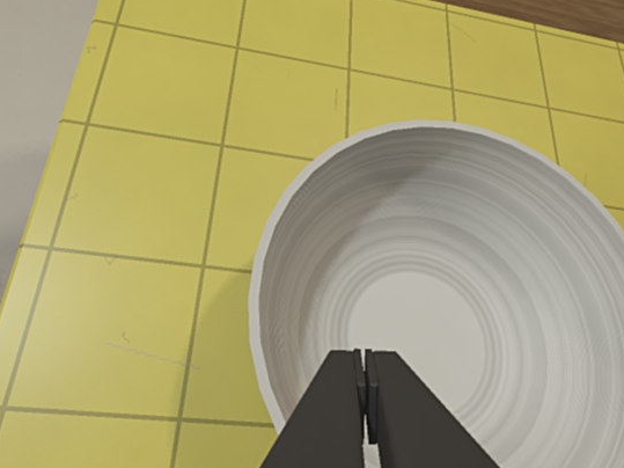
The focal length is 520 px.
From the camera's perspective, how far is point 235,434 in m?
0.187

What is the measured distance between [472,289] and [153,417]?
13.7cm

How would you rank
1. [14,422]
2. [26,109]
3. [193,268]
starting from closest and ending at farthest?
[14,422] → [193,268] → [26,109]

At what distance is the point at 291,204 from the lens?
0.172 meters

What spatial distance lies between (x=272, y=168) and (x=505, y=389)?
13.5cm

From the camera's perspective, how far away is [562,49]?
0.991 ft

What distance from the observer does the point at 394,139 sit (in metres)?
0.192

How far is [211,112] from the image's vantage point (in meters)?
0.236

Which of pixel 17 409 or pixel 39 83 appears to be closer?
pixel 17 409

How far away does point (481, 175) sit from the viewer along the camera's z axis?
0.688ft

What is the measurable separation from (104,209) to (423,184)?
0.427 feet

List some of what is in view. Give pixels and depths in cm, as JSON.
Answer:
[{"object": "bowl", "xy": [472, 302], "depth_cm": 22.1}]

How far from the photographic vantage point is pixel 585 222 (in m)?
0.198

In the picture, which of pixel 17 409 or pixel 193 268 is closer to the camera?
pixel 17 409

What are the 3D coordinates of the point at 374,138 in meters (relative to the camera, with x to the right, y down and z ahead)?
(0.023, -0.035, 0.185)

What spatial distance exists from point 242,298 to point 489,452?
109 millimetres

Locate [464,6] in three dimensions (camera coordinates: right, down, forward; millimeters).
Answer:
(204, -303, 674)

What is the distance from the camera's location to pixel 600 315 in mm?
198
